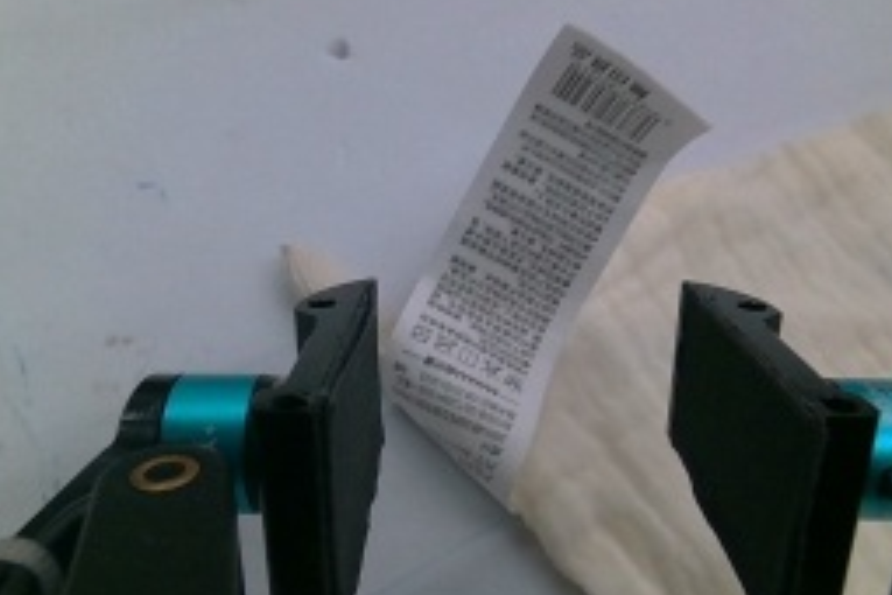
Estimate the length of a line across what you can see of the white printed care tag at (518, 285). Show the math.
Physical size ≈ 7.4 cm
Opposite edges: (436, 439), (635, 69)
Apparent size = √((635 - 436)² + (439 - 69)²) = 420 px
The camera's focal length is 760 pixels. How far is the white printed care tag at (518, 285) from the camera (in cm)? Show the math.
Distance from the camera = focal length · physical size / apparent size = 760 · 7.4 / 420 = 13.4 cm
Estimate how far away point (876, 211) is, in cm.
19.0
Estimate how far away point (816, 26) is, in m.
0.23
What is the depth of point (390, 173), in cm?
16.9
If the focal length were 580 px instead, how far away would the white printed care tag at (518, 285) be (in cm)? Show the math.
Distance from the camera = focal length · physical size / apparent size = 580 · 7.4 / 420 = 10.2 cm
